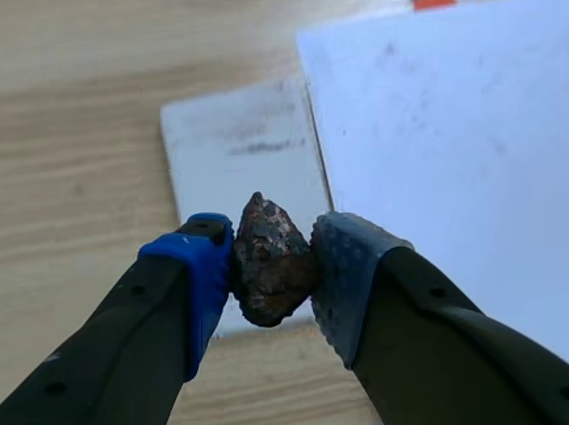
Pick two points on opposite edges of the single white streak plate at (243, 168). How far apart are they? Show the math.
Real span ≈ 6.1 cm
Edge pixels: (172, 183), (317, 154)
Span in the image = √((317 − 172)² + (183 − 154)²) = 148 px
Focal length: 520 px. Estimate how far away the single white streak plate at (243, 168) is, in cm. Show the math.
Distance = focal length × real span / span in the image = 520 × 6.1 / 148 = 21.4 cm
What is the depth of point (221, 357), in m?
0.211
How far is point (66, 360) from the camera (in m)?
0.082
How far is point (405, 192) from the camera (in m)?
0.222
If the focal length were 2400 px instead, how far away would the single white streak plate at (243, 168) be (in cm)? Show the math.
Distance = focal length × real span / span in the image = 2400 × 6.1 / 148 = 98.9 cm
